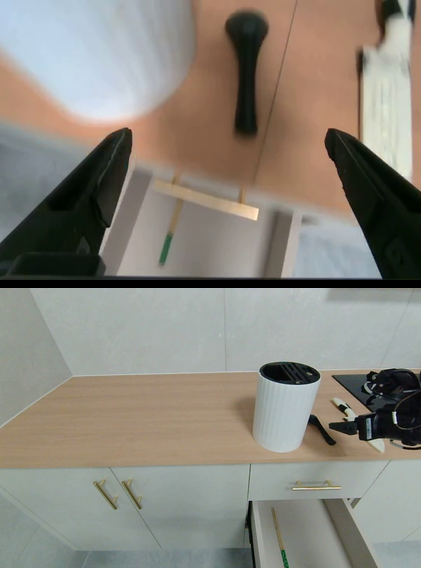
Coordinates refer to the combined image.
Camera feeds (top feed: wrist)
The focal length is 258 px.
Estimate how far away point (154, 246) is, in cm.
60.0
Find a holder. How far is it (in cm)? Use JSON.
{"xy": [110, 54], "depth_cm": 17.2}
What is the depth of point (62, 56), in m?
0.154
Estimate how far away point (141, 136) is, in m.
0.212
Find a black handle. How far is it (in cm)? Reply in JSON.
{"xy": [244, 71], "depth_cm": 22.7}
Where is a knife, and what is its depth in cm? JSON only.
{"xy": [390, 102], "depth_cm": 21.5}
